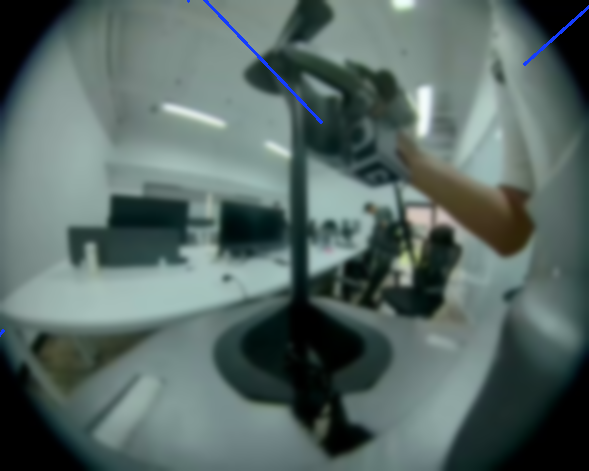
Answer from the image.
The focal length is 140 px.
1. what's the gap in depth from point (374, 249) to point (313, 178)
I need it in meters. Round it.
3.2 m.
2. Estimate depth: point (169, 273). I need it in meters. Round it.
0.7 m.
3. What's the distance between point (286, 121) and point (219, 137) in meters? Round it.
2.0 m.
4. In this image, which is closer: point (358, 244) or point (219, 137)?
Point (358, 244).
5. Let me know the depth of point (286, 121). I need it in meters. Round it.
3.1 m.
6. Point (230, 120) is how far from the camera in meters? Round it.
2.8 m.
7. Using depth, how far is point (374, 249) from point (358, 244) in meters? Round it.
0.6 m.
